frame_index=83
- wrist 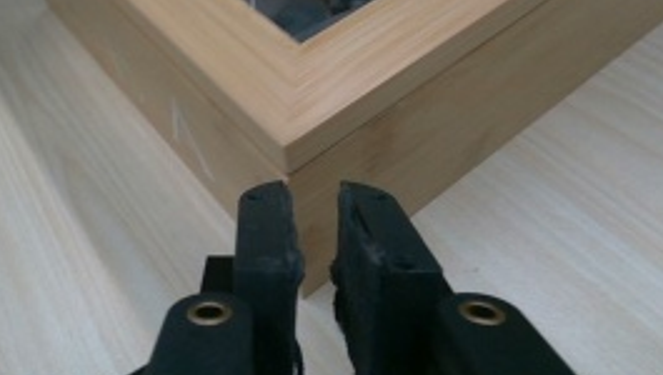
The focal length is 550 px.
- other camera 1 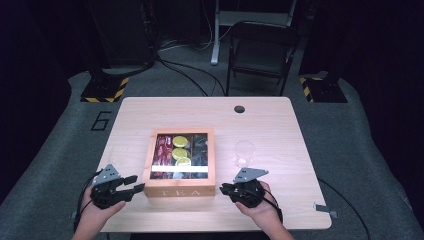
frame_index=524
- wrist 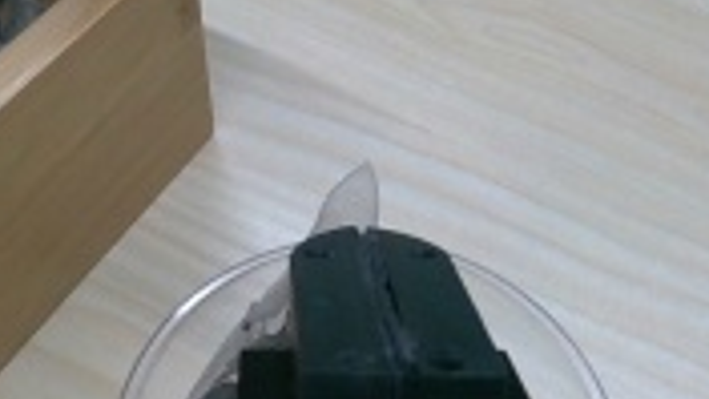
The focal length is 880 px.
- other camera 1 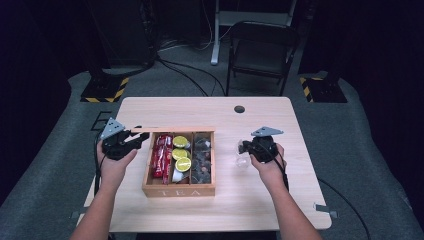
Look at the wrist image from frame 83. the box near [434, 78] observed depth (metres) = 0.149
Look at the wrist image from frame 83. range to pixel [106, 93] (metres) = 0.251
